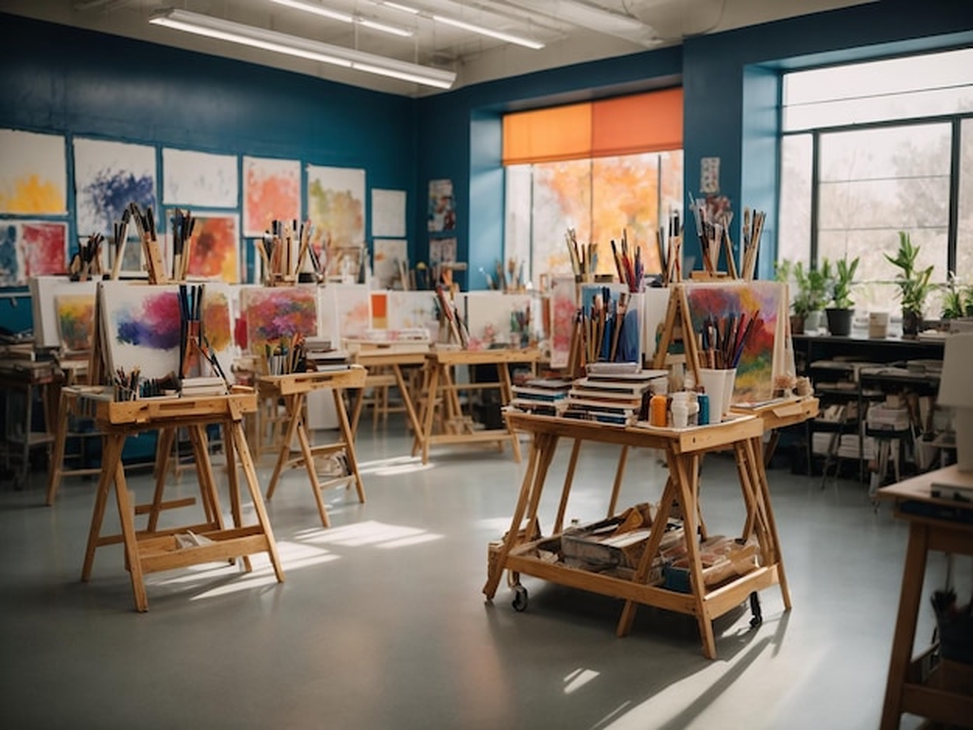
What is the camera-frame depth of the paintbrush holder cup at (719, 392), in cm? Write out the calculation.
Opposite edges: (717, 369), (717, 423)
Actual size across the line of sight ≈ 23.3 cm
Size in pixels = 423 - 369 = 54 px
Focal length ≈ 1030 px
Distance from the camera = focal length · actual size / size in pixels = 1030 · 23.3 / 54 = 444.4 cm
